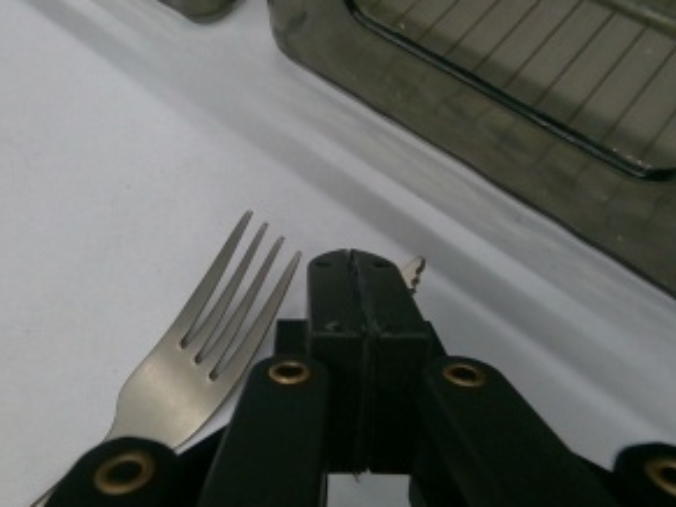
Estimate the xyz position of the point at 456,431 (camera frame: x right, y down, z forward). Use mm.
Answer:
(14, 21, 61)

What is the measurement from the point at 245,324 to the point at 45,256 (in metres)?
0.064

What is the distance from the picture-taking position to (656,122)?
0.475 ft

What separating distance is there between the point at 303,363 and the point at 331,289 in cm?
1.9

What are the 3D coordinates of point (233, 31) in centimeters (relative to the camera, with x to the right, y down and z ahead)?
(-3.6, -7.6, 16.9)

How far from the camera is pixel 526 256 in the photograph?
0.134 metres

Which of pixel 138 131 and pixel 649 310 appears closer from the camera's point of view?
pixel 649 310

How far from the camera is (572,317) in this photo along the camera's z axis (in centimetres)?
12.6

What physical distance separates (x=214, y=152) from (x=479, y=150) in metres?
0.076

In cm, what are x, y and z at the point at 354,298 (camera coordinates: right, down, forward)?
(0.3, 0.8, 8.5)

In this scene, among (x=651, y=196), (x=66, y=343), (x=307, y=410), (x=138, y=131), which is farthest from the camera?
(x=138, y=131)

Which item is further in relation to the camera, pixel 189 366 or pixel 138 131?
pixel 138 131

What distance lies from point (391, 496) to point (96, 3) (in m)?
0.191

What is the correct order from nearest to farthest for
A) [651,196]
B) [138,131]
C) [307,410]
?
[307,410]
[651,196]
[138,131]

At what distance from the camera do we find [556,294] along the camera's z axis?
0.129m

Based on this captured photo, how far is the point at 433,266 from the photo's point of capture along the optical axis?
133 millimetres

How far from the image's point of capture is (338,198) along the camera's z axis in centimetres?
14.3

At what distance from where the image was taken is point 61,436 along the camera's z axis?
0.390ft

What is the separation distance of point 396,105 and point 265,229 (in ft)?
0.161

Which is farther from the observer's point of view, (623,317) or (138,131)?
(138,131)

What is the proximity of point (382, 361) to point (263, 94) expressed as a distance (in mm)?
110

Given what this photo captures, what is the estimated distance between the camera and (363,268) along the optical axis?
0.094 m

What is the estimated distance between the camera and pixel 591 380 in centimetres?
12.1
